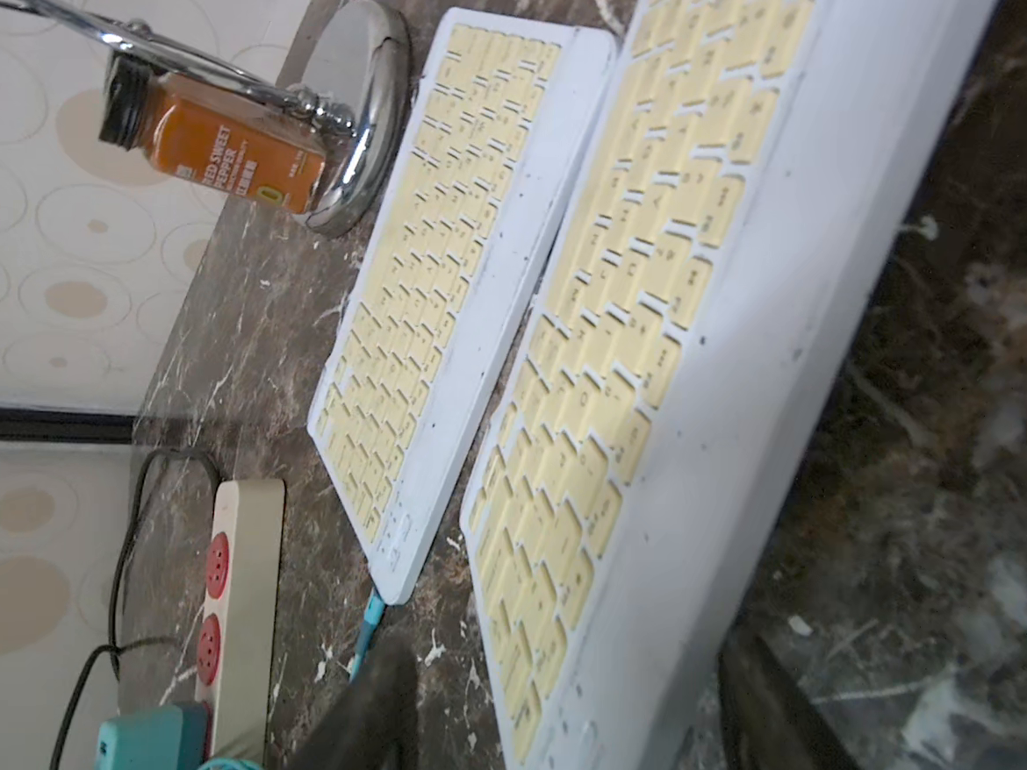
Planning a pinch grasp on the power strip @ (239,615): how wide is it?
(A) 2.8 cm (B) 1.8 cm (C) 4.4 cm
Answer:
C
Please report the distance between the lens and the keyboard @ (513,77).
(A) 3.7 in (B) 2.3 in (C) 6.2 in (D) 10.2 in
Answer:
D
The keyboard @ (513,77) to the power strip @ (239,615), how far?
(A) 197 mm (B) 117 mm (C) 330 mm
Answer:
C
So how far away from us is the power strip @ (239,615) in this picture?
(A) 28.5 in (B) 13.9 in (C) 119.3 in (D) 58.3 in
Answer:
B
